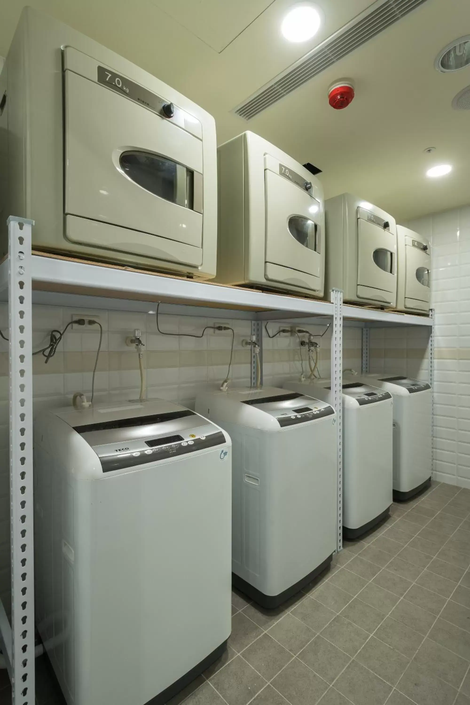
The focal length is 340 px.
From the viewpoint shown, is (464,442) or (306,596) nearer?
(306,596)

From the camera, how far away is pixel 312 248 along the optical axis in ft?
5.41

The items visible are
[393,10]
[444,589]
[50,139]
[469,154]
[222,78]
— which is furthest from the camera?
[469,154]

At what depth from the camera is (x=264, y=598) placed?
1.43 meters

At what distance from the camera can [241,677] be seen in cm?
114

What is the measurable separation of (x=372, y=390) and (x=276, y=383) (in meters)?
0.62

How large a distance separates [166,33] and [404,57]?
86 cm

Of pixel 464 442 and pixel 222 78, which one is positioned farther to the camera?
pixel 464 442

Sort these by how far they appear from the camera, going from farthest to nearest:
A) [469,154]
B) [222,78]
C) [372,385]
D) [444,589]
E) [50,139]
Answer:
[372,385], [469,154], [444,589], [222,78], [50,139]

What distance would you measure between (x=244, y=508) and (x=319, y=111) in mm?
1794

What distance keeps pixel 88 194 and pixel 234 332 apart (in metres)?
1.25

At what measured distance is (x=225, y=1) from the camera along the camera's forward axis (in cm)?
104

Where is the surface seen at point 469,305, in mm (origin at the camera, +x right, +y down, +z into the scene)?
(1861, -370, 2699)

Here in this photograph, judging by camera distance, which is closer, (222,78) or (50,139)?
(50,139)

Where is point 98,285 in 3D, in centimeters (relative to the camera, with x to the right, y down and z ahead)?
(-36, -18, 91)

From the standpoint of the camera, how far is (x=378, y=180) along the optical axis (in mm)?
2221

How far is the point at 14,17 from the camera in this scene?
1114 millimetres

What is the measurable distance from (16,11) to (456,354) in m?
3.21

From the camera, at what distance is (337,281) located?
6.30 feet

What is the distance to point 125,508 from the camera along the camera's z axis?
35.9 inches

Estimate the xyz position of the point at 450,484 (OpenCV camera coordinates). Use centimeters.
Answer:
(177, 109, 280)

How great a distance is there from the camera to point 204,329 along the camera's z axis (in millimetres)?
1893

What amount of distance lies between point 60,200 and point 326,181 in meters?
1.87
